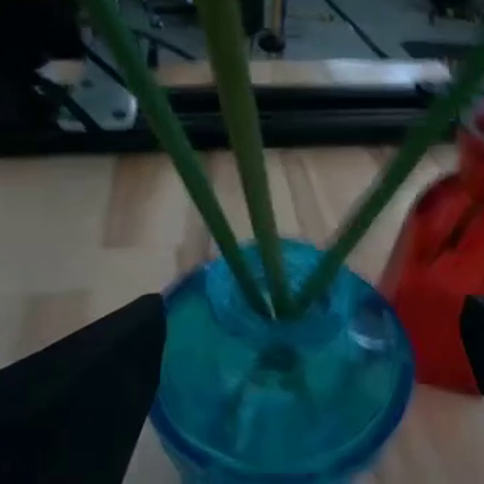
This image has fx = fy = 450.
Q: in the gripper's frame, how should the end effector translate to align with the blue vase? Use m. left 0.008, down 0.013
Depth to the blue vase, please. Use m. Digits only. 0.102
